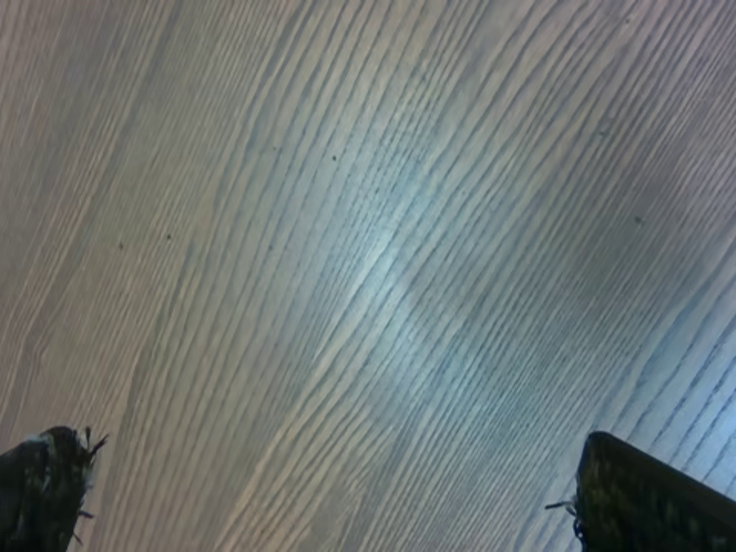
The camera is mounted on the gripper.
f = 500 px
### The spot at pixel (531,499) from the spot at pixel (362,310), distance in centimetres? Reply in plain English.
The direct distance between the spot at pixel (531,499) and the spot at pixel (362,310) works out to 16 centimeters.

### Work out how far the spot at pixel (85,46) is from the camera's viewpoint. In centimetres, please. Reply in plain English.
The camera is separated from the spot at pixel (85,46) by 35 centimeters.

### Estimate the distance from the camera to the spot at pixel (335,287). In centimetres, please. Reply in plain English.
The spot at pixel (335,287) sits 33 centimeters from the camera.

